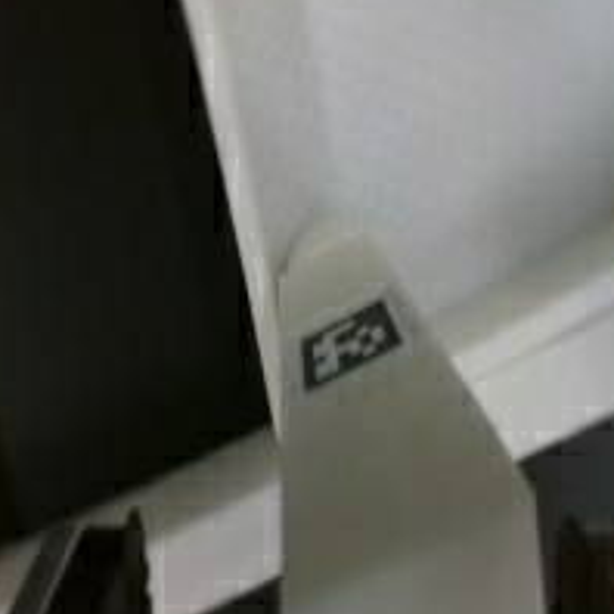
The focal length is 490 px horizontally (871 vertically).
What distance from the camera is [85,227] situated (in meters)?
0.181

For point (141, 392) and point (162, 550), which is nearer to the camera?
point (162, 550)

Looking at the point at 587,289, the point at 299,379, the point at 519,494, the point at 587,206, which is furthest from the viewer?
the point at 587,206

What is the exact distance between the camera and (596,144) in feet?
0.614

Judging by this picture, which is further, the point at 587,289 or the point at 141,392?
the point at 141,392

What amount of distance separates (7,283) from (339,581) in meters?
0.165

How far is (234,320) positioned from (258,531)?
46 millimetres

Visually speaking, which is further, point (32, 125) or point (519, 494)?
point (32, 125)

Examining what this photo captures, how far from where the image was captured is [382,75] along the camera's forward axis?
17.9cm

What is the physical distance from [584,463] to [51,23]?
0.760 feet

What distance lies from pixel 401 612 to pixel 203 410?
141 mm

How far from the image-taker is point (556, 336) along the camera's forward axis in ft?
0.557

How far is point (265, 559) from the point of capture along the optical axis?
17.4cm

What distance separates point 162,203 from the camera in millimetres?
181

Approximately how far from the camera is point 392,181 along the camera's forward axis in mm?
185

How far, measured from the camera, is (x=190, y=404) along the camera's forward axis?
0.638 ft

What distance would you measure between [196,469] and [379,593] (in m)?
0.142

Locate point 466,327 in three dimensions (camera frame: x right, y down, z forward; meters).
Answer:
(0.059, 0.004, 0.179)

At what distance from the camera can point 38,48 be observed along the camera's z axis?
17.0 centimetres

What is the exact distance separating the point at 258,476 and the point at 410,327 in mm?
87

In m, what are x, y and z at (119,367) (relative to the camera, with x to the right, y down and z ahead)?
(-0.072, 0.013, 0.190)

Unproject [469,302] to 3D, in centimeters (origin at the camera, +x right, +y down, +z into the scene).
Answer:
(6.4, -0.1, 19.1)

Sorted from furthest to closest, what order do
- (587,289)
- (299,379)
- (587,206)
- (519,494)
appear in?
1. (587,206)
2. (587,289)
3. (299,379)
4. (519,494)
